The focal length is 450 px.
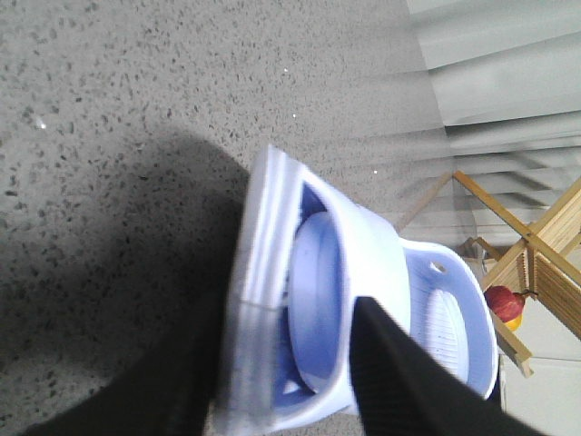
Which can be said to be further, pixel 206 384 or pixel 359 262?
pixel 359 262

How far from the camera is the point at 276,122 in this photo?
10.12 inches

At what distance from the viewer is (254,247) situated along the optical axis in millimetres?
111

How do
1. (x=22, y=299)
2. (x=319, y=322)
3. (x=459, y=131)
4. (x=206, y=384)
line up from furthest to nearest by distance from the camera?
(x=459, y=131)
(x=319, y=322)
(x=22, y=299)
(x=206, y=384)

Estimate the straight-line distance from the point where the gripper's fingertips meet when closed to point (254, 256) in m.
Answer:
0.02

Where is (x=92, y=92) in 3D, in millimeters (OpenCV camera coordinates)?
(-65, -35, 146)

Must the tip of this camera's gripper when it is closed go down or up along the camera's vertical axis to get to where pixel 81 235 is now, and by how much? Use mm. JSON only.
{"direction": "up", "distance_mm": 22}

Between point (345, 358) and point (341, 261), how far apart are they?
2.6 centimetres

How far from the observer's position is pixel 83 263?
0.14 metres

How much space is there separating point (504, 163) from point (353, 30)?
77.8 cm

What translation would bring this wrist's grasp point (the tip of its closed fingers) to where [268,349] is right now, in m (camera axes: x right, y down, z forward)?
(-0.005, 0.002, -0.010)

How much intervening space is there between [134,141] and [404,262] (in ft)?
0.37

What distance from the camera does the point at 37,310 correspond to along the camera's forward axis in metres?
0.13

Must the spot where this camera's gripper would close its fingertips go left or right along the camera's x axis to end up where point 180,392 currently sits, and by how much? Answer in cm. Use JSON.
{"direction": "left", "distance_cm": 1.7}

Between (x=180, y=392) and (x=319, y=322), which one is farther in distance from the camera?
(x=319, y=322)

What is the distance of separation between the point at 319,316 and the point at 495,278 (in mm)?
797

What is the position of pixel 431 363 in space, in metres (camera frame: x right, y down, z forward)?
(0.026, 0.030, 0.083)

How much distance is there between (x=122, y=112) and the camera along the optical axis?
157 mm

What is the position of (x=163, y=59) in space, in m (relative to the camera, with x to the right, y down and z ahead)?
(-0.050, -0.055, 0.177)

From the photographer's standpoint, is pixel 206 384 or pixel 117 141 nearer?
pixel 206 384

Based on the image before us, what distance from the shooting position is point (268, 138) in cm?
24.8

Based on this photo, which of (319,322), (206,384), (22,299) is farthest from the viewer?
(319,322)

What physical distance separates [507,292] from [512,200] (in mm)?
400

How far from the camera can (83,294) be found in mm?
140

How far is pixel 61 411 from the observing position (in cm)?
13.1

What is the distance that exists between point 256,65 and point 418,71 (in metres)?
0.48

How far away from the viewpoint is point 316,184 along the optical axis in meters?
0.14
